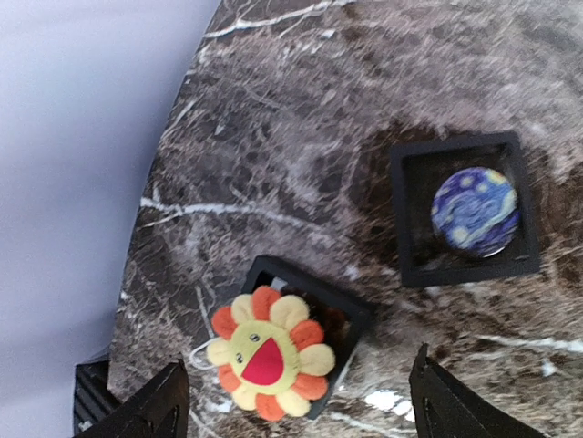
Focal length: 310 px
Operator: Judge whether pixel 190,351 lies more than 100 mm away from the camera. (yes/no)
Robot: yes
Operator: Next: depth of pixel 332,94 minus depth of the brooch near 267,353. [mm] Tell me briefly.
Robot: Looks like 43 mm.
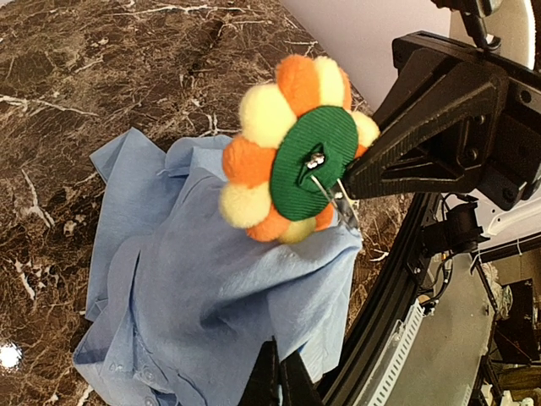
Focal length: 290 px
Operator: Judge whether the brooch near 296,161 lies more than 110 mm away from the camera. (yes/no)
Robot: no
Operator: Next: depth of pixel 251,36 minus depth of pixel 62,204. [mm] Tell me briefly.
Robot: Looks like 235 mm.
